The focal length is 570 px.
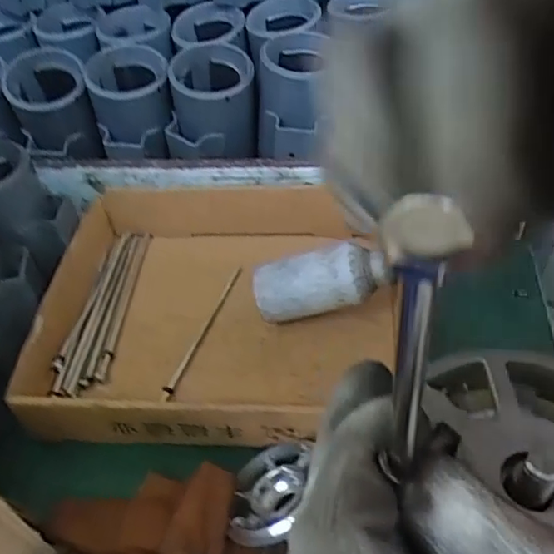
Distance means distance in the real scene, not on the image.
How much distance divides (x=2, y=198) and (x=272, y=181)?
0.239 m

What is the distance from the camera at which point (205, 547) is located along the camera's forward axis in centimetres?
36.5

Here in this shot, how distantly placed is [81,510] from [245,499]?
11.1 cm

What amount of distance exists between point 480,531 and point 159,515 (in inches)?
12.27

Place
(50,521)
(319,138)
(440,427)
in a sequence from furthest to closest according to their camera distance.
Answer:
(319,138)
(50,521)
(440,427)

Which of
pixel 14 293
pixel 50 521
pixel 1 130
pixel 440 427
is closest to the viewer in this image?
pixel 440 427

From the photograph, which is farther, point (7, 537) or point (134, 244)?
point (134, 244)

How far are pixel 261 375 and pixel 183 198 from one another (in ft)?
0.672

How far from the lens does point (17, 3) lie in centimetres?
66.4

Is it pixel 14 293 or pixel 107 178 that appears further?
pixel 107 178

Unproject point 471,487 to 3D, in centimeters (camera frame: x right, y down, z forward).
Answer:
(4.2, 4.5, 12.3)

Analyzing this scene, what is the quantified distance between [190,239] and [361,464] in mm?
479

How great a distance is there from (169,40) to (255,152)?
153mm

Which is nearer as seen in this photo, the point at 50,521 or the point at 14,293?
the point at 50,521

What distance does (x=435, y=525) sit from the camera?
12.3 centimetres

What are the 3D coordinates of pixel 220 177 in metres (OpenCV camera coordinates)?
(-0.056, -0.097, 0.559)

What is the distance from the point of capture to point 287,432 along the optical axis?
40.1 centimetres

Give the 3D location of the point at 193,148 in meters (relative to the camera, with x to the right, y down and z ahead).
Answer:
(-0.082, -0.126, 0.561)

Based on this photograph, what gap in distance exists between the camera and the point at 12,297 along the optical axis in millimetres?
460

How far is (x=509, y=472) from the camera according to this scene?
0.144m

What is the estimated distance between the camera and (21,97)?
1.861ft

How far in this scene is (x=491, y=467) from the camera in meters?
0.146

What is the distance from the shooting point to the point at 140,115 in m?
0.573
